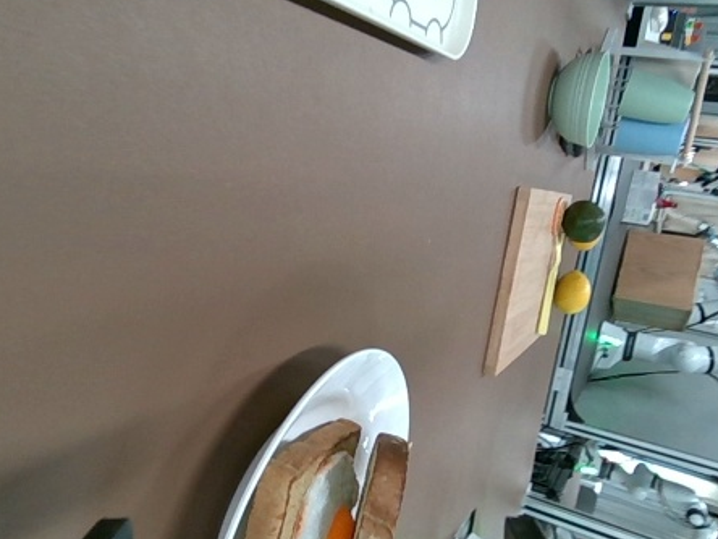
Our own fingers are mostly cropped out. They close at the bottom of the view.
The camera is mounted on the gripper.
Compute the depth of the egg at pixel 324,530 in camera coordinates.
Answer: ~33.9 centimetres.
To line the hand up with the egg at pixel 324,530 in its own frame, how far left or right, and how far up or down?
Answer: Left: 0.9 centimetres, then down: 8.1 centimetres.
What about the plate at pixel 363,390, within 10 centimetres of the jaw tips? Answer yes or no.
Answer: No.
